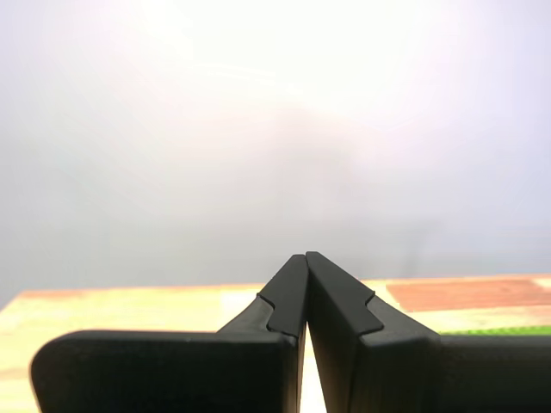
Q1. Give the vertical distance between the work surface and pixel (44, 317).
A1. Its height is 0 mm.

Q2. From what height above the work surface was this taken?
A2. The camera is at 264 mm.

